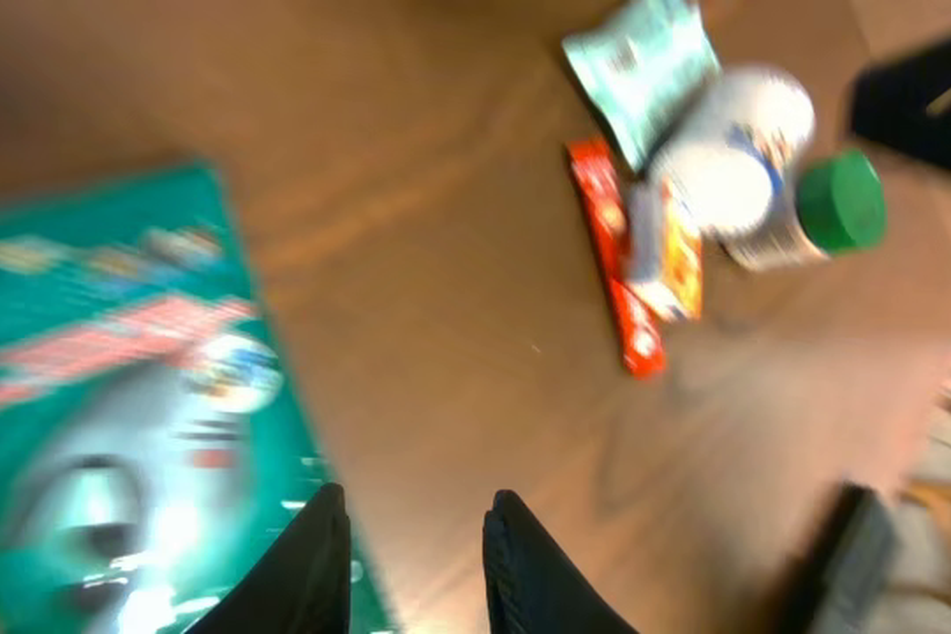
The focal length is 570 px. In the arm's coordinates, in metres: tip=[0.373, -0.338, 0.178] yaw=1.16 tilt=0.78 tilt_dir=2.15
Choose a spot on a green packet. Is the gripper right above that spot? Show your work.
Green packet: pixel (643, 58)
Spot straight below the gripper: (230, 455)
Offset right in the image ≈ 0.238 m
Offset up in the image ≈ 0.249 m
Image right, in the arm's axes = (cos(yaw), sin(yaw)) = (cos(1.16), sin(1.16)) = (0.399, 0.917)
Image up, in the arm's axes = (-sin(yaw), cos(yaw)) = (-0.917, 0.399)
Move = offset right × image right + offset up × image up = 0.238 × (0.399, 0.917) + 0.249 × (-0.917, 0.399) = (-0.133, 0.318) m
Target = tip + move = (0.373, -0.338) + (-0.133, 0.318) = (0.240, -0.020) m
Length of the move = √((-0.133)² + 0.318²) = 0.345 m
Lined up (within 0.02 m)? 0.345 ≥ 0.02, so no
